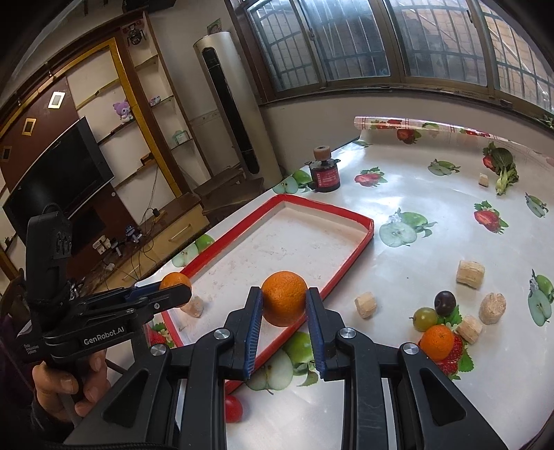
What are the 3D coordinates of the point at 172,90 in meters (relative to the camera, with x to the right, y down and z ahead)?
(-0.974, -1.313, 1.360)

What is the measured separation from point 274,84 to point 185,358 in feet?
7.627

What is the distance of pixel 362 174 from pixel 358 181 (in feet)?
0.111

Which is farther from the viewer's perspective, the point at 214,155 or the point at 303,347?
the point at 214,155

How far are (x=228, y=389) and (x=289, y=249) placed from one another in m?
0.218

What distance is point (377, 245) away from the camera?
0.284m

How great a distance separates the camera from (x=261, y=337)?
230 mm

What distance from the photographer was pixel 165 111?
152.8cm

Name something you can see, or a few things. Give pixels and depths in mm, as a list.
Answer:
- tablecloth [432,221]: 278 mm
- green grape [425,318]: 168 mm
- dark grape [444,298]: 171 mm

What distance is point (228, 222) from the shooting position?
0.407m

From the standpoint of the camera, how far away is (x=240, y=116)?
1643 millimetres

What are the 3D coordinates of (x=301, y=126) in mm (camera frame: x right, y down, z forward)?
(166, -1006, 1726)

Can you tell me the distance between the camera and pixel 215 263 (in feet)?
1.161

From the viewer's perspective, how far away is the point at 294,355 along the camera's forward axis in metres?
0.204

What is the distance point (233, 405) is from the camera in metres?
0.155

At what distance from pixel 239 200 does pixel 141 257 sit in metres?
1.037

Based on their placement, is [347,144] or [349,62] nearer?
[347,144]

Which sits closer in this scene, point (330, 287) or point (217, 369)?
point (217, 369)
